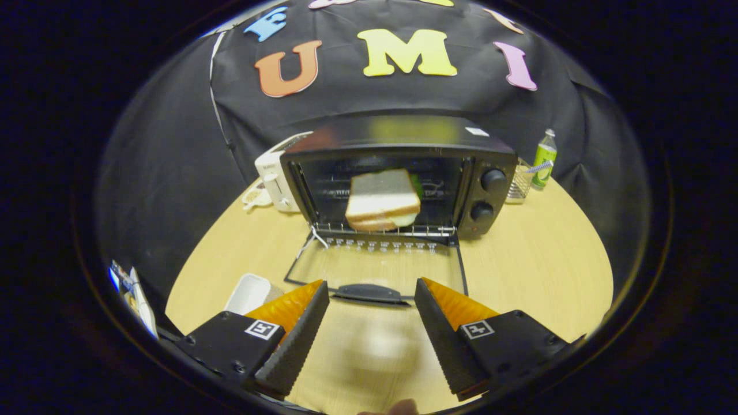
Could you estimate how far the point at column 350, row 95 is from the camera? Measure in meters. 0.538 meters
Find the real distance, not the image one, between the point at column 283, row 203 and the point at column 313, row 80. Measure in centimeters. 55.4 centimeters
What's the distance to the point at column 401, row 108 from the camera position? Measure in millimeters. 550 millimeters
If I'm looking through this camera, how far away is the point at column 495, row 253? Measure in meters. 0.279 meters
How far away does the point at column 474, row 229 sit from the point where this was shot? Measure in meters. 0.278 meters
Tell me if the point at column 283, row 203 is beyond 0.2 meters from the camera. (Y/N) Y
